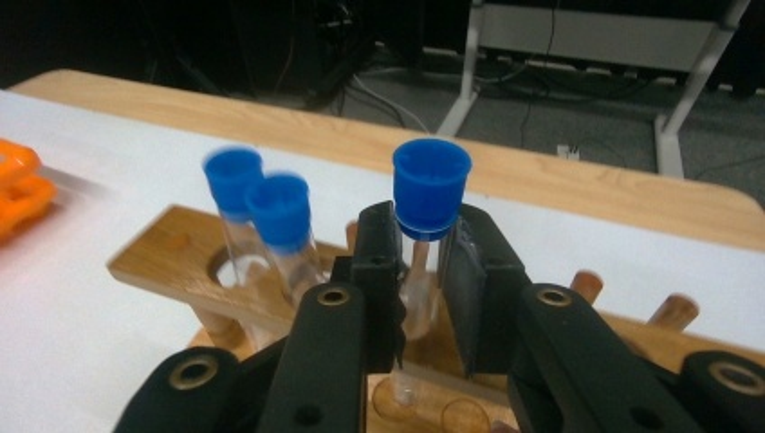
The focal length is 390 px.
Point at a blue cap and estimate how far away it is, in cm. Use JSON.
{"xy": [432, 161], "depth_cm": 7.4}
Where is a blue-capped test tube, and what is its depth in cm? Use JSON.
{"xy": [276, 197], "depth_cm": 10.3}
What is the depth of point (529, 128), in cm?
152.7
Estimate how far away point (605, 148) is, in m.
1.415
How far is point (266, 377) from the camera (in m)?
0.064
